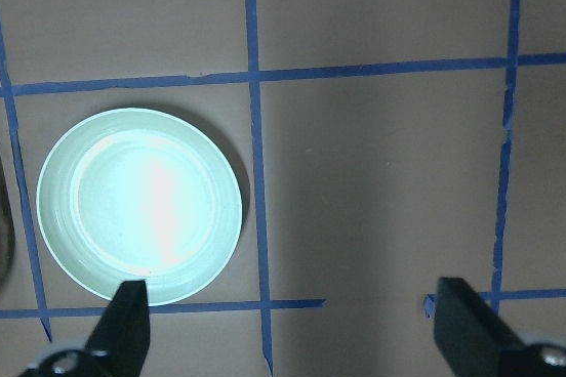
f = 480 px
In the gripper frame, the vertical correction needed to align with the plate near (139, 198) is 0.05 m down.
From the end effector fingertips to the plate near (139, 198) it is 0.34 m.
